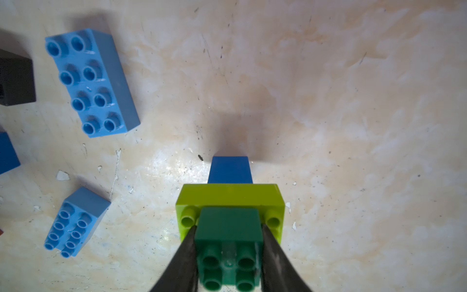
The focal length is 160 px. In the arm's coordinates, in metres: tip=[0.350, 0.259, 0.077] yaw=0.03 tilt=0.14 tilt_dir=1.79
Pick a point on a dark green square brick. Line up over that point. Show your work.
Dark green square brick: pixel (229, 249)
Spot straight below the gripper: (229, 234)
Offset right in the image ≈ -0.001 m
Offset up in the image ≈ 0.014 m, ignoring height (the point only appears below the landing spot because of the viewpoint)
Image right, in the arm's axes = (cos(yaw), sin(yaw)) = (cos(0.03), sin(0.03)) = (1.000, 0.030)
Image up, in the arm's axes = (-sin(yaw), cos(yaw)) = (-0.030, 1.000)
Move = offset right * image right + offset up * image up = -0.001 * (1.000, 0.030) + 0.014 * (-0.030, 1.000) = (-0.001, 0.014) m
New position = tip + move = (0.350, 0.259) + (-0.001, 0.014) = (0.349, 0.273) m
Length of the move = sqrt((-0.001)^2 + 0.014^2) = 0.014 m
Lined up already (within 0.02 m)? 0.014 < 0.02, so yes
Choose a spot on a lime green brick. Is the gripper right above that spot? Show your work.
Lime green brick: pixel (230, 196)
Spot straight below the gripper: (229, 234)
Offset right in the image ≈ 0.000 m
Offset up in the image ≈ 0.024 m
Image right, in the arm's axes = (cos(yaw), sin(yaw)) = (cos(0.03), sin(0.03)) = (1.000, 0.030)
Image up, in the arm's axes = (-sin(yaw), cos(yaw)) = (-0.030, 1.000)
Move = offset right * image right + offset up * image up = 0.000 * (1.000, 0.030) + 0.024 * (-0.030, 1.000) = (-0.001, 0.024) m
New position = tip + move = (0.350, 0.259) + (-0.001, 0.024) = (0.349, 0.283) m
Length of the move = sqrt((-0.001)^2 + 0.024^2) = 0.024 m
Lined up (within 0.02 m)? 0.024 >= 0.02, so no
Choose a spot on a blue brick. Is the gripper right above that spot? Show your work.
Blue brick: pixel (230, 169)
Spot straight below the gripper: (229, 234)
Offset right in the image ≈ 0.000 m
Offset up in the image ≈ 0.017 m
Image right, in the arm's axes = (cos(yaw), sin(yaw)) = (cos(0.03), sin(0.03)) = (1.000, 0.030)
Image up, in the arm's axes = (-sin(yaw), cos(yaw)) = (-0.030, 1.000)
Move = offset right * image right + offset up * image up = 0.000 * (1.000, 0.030) + 0.017 * (-0.030, 1.000) = (-0.001, 0.017) m
New position = tip + move = (0.350, 0.259) + (-0.001, 0.017) = (0.349, 0.276) m
Length of the move = sqrt((-0.001)^2 + 0.017^2) = 0.017 m
Lined up (within 0.02 m)? 0.017 < 0.02, so yes
